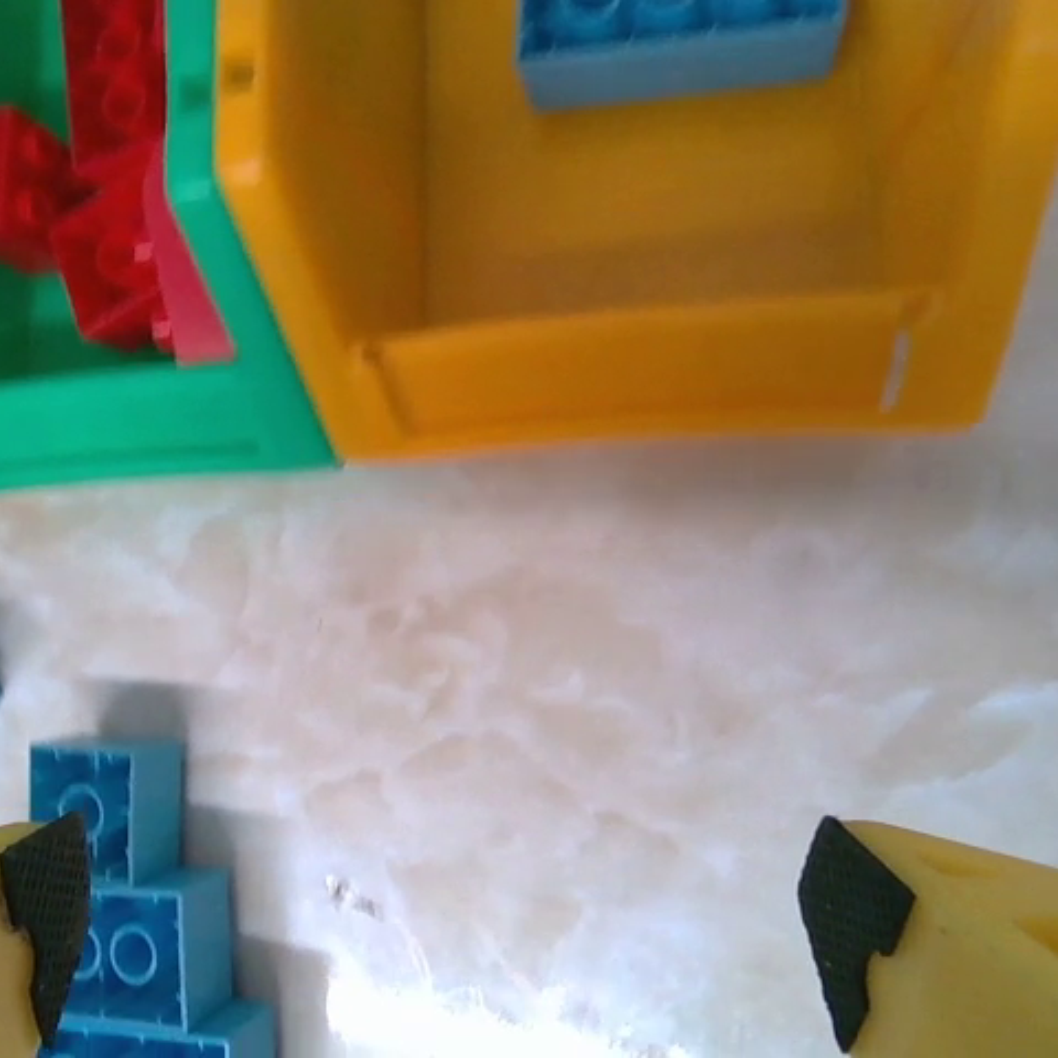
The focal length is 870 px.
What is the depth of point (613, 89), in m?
0.189
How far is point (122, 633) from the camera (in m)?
0.236
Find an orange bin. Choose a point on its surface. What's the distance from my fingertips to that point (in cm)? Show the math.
Where the fingertips would meet: pixel (442, 866), depth ≈ 9.3 cm
Orange bin: pixel (781, 258), depth ≈ 18.5 cm
Forward = object depth − fingertip depth = 18.5 − 9.3 = 9.2 cm
Right of the fingertips ≈ 7.3 cm
Down from the fingertips ≈ -9.5 cm
Distance = √(forward² + right² + down²) = √(9.2² + 7.3² + (-9.5)²) = 15.1 cm
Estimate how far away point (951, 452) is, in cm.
17.4
